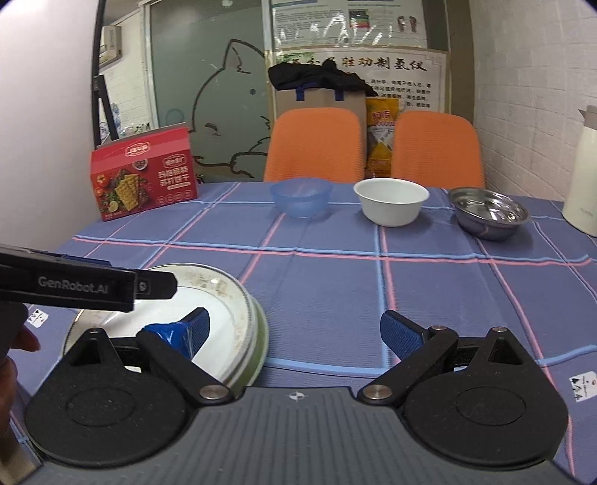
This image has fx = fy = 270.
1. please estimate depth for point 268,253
about 34.7 cm
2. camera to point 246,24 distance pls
about 114.0 cm
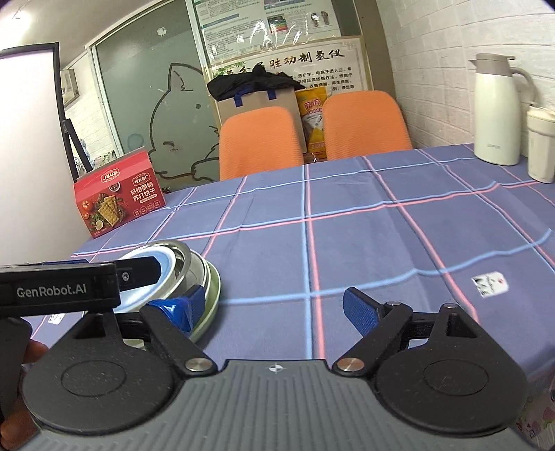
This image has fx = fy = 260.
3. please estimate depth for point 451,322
about 7.7 cm
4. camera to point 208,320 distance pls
about 24.1 cm
